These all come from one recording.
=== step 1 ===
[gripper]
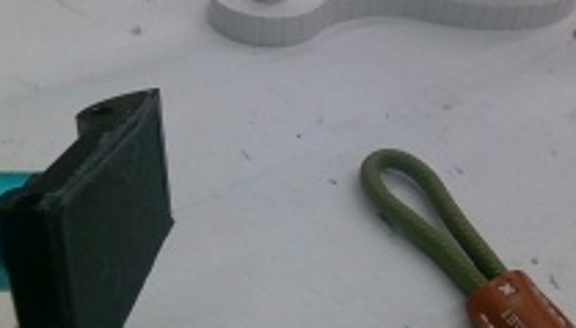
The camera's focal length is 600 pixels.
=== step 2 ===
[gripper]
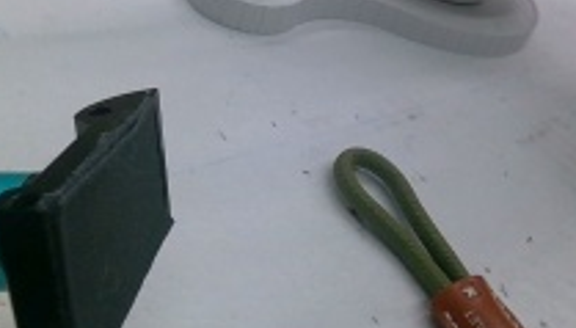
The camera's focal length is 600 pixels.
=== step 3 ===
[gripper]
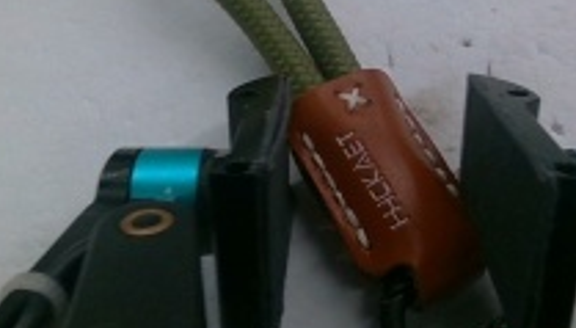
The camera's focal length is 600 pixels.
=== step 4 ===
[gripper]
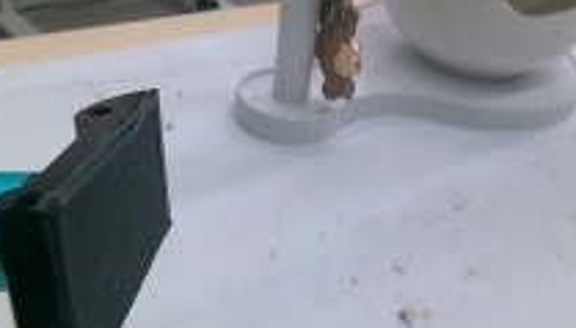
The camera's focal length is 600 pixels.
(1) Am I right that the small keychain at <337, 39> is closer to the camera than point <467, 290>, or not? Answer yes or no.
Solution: No
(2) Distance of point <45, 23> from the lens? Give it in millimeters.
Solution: 1767
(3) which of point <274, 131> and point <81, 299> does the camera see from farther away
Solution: point <274, 131>
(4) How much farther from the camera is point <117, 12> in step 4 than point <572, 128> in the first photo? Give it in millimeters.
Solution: 1627
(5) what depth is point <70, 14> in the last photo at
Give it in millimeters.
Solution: 1819
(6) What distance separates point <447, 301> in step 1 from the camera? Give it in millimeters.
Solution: 185
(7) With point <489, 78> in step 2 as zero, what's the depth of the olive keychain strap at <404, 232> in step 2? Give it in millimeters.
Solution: -120
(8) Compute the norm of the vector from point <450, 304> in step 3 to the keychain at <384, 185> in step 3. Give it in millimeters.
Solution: 24
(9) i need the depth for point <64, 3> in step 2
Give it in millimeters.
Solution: 260
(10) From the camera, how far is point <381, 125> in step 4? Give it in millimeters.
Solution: 333
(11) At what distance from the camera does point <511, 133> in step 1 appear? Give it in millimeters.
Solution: 250
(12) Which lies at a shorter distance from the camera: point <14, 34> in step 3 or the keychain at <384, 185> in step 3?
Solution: keychain at <384, 185> in step 3
